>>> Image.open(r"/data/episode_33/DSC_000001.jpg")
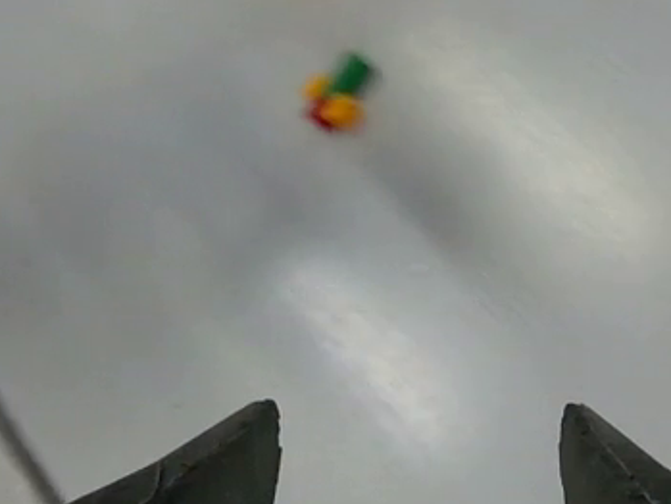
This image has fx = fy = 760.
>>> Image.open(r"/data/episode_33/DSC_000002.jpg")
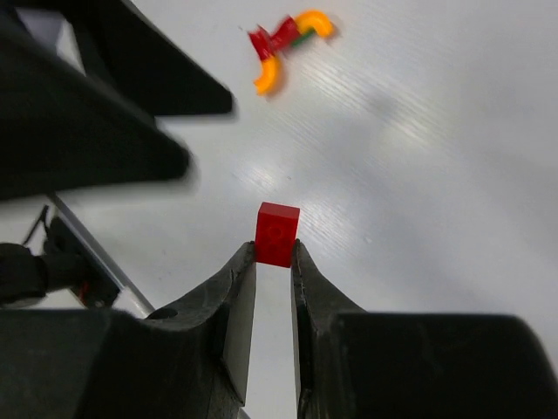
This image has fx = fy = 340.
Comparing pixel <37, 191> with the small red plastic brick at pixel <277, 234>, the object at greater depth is the small red plastic brick at pixel <277, 234>.
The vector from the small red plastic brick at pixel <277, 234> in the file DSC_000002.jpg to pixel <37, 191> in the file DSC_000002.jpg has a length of 7.9 cm.
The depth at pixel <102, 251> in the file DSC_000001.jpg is 53.3 cm.
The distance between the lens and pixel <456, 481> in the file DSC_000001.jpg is 39.1 cm.
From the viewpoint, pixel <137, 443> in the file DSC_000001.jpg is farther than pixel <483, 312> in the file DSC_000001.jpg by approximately 9.3 cm.
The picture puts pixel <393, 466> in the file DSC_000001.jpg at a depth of 41.0 cm.
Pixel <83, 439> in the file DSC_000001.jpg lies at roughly 51.5 cm from the camera.
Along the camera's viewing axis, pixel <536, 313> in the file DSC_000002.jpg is 28.4 cm out.
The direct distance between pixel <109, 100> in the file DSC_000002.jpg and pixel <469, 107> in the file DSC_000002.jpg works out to 30.2 cm.
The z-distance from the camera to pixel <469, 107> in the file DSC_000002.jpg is 29.8 cm.
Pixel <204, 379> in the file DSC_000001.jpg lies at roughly 47.7 cm from the camera.
